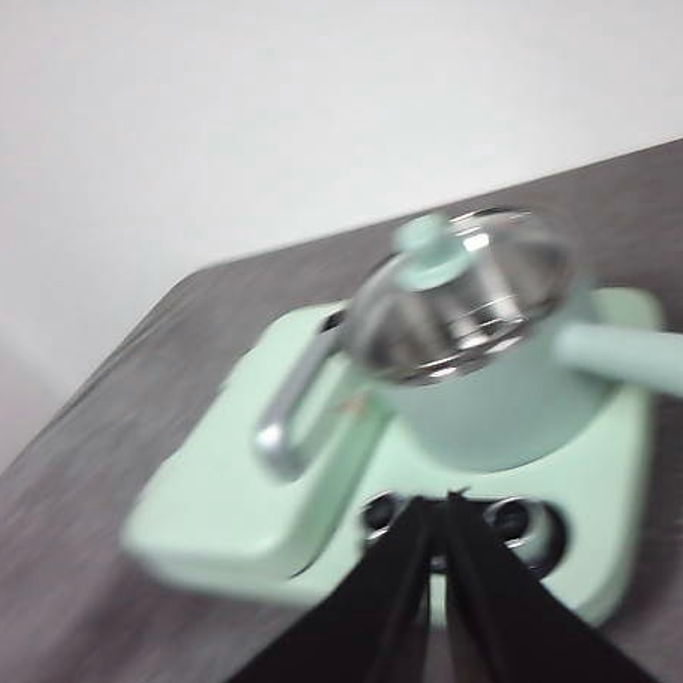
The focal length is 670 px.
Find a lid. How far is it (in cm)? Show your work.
Location: (468, 283)
Opposite edges: (341, 328), (570, 252)
Size in the image = sqrt((570 - 341)^2 + (328 - 252)^2) = 241 px
Actual size: about 15.0 cm
Distance from the camera = focal length * actual size / size in the image = 670 * 15.0 / 241 = 41.7 cm
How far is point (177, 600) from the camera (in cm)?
53.4
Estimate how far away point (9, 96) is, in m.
0.966
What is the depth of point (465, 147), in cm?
80.9
